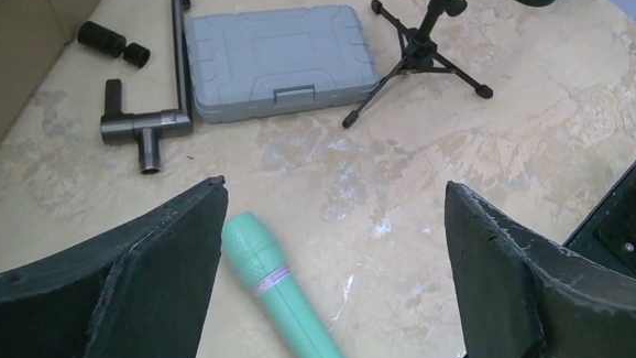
The approach depth from the fingertips to the grey case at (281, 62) is about 0.297 m.
The gripper's remaining advance to be level with the teal microphone is 0.102 m.
The TCP must translate sideways to align with the teal microphone, by 0.086 m to the left.
